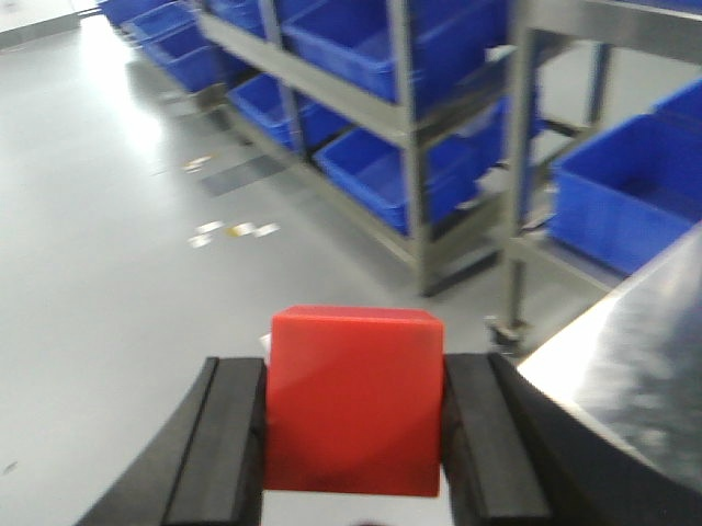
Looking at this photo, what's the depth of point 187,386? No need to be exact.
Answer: ~1.39 metres
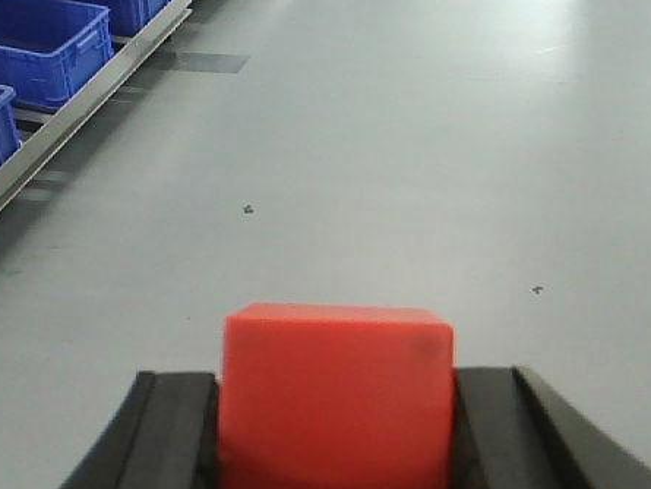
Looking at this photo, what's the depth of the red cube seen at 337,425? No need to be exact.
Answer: ~0.11 metres
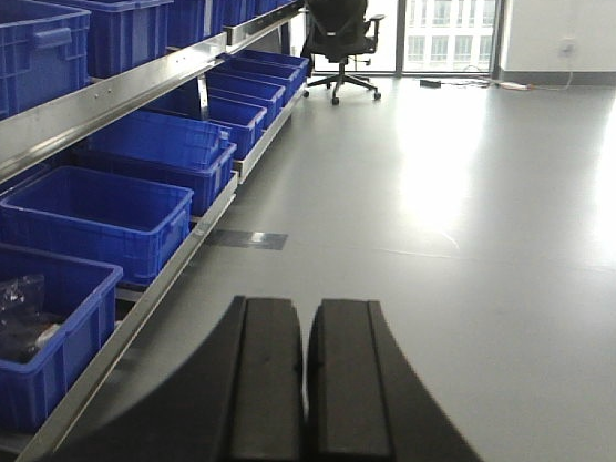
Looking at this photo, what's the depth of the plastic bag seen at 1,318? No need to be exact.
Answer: ~1.07 metres
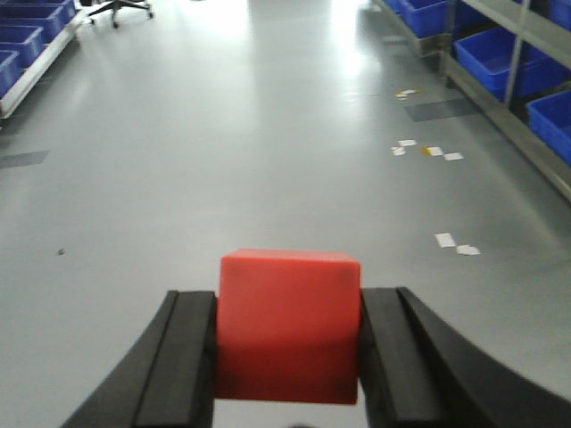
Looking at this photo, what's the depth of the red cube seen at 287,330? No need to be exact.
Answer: ~0.11 metres
